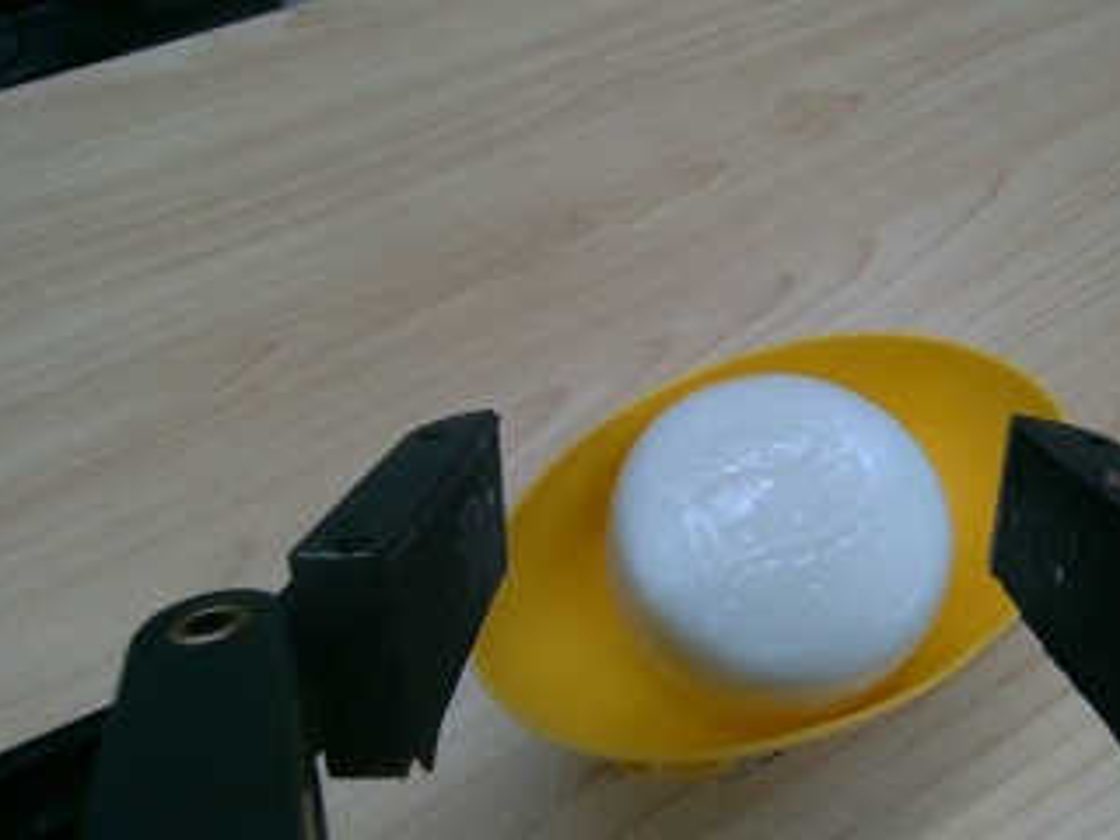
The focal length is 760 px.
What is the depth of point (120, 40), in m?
1.279
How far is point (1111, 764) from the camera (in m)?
0.174
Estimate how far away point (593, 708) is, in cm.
13.9
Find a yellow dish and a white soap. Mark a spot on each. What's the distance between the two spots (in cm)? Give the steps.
Yellow dish: pixel (568, 677), depth ≈ 14.3 cm
White soap: pixel (782, 533), depth ≈ 13.6 cm
Offset in the image plane ≈ 4.8 cm
Depth offset = 14.3 - 13.6 = 0.7 cm
Straight-line distance = sqrt(offset in the image plane^2 + depth offset^2) = sqrt(4.8^2 + 0.7^2) = 4.9 cm
